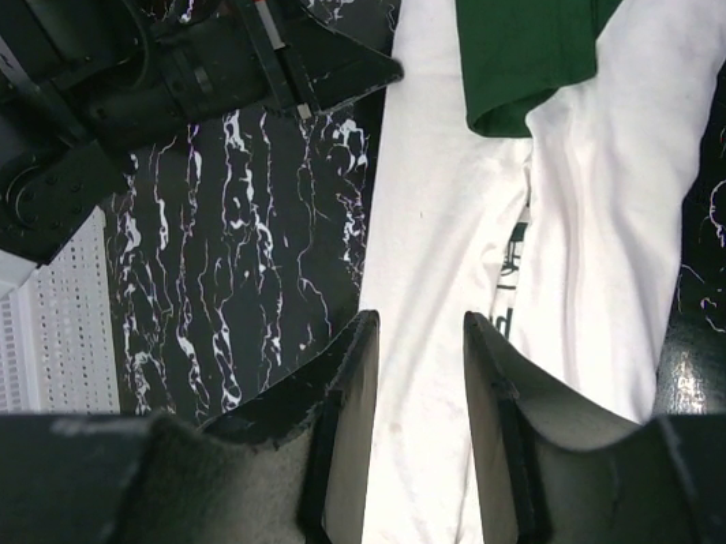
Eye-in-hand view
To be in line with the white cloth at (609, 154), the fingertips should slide 4.6 inches to the right.
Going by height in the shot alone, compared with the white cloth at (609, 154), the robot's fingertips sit lower.
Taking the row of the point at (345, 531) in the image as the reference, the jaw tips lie above it.
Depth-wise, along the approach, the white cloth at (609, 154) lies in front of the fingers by 7.0 inches.
